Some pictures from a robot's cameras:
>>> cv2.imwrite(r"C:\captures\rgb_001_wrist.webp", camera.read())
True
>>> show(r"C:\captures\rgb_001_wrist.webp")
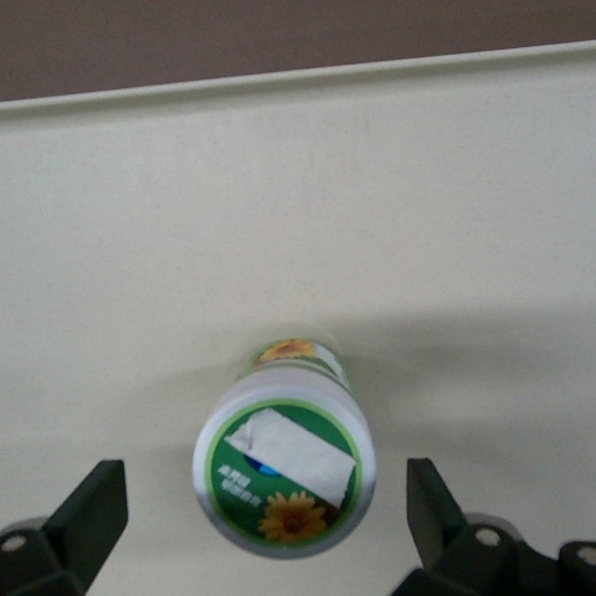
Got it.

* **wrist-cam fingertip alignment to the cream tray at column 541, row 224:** Right 5 inches, then up 3 inches
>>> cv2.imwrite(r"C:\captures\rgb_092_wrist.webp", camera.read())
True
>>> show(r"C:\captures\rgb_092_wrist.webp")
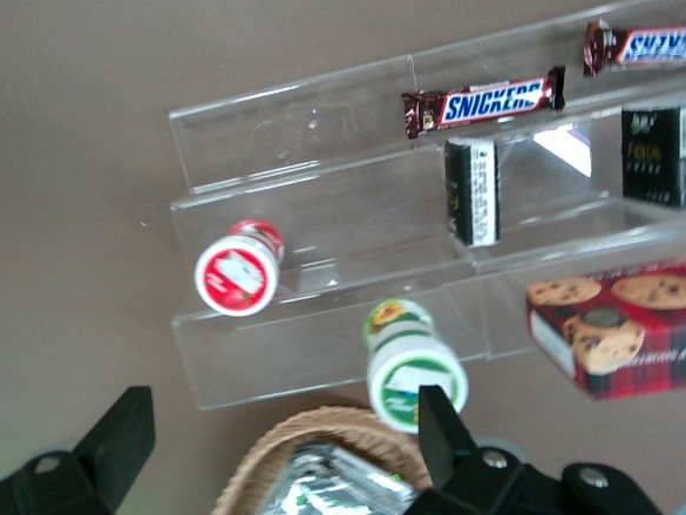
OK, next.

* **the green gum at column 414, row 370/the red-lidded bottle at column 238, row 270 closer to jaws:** The green gum
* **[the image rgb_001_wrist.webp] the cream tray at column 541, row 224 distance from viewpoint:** 8 inches
